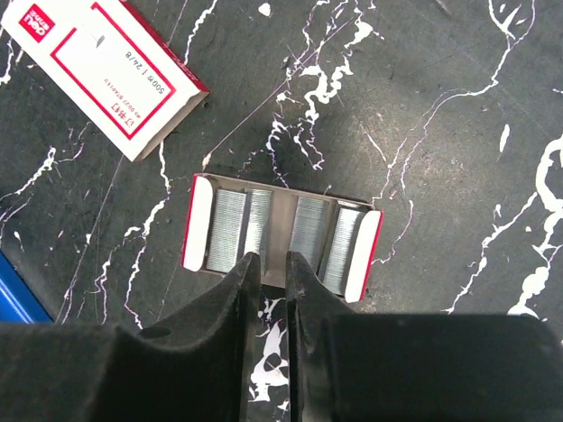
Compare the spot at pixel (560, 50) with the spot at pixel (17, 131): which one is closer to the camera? the spot at pixel (560, 50)
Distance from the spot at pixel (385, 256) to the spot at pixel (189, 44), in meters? approx. 0.114 m
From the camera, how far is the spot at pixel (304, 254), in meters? approx. 0.155 m
